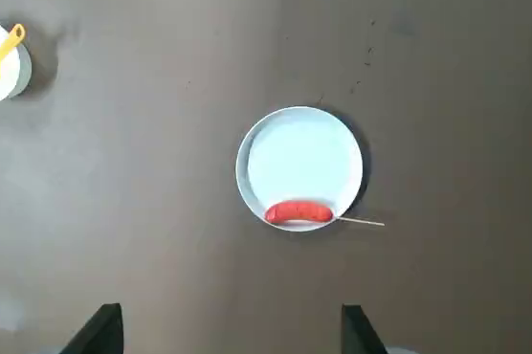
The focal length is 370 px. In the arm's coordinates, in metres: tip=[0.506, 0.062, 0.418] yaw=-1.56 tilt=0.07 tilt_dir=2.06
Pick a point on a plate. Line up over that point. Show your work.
Plate: at (299, 153)
Going straight down, the gripper lands at: (266, 175)
Gap right in the image ~ 0.047 m
Gap up in the image ~ 0.032 m
Image right, in the arm's axes = (cos(yaw), sin(yaw)) = (cos(-1.56), sin(-1.56)) = (0.011, -1.000)
Image up, in the arm's axes = (-sin(yaw), cos(yaw)) = (1.000, 0.011)
Move = gap right * image right + gap up * image up = 0.047 * (0.011, -1.000) + 0.032 * (1.000, 0.011) = (0.033, -0.047) m
Goal = tip + move = (0.506, 0.062) + (0.033, -0.047) = (0.539, 0.015) m
Distance to move = sqrt(0.033**2 + (-0.047)**2) = 0.057 m
Already lined up (within 0.02 m)? 0.057 >= 0.02, so no
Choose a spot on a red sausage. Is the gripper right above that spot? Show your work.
Red sausage: at (309, 210)
Going straight down, the gripper lands at: (266, 175)
Gap right in the image ~ 0.062 m
Gap up in the image ~ -0.049 m
Image right, in the arm's axes = (cos(yaw), sin(yaw)) = (cos(-1.56), sin(-1.56)) = (0.011, -1.000)
Image up, in the arm's axes = (-sin(yaw), cos(yaw)) = (1.000, 0.011)
Move = gap right * image right + gap up * image up = 0.062 * (0.011, -1.000) + (-0.049) * (1.000, 0.011) = (-0.048, -0.063) m
Goal = tip + move = (0.506, 0.062) + (-0.048, -0.063) = (0.458, -0.001) m
Distance to move = sqrt((-0.048)**2 + (-0.063)**2) = 0.079 m
Lined up (within 0.02 m)? 0.079 >= 0.02, so no
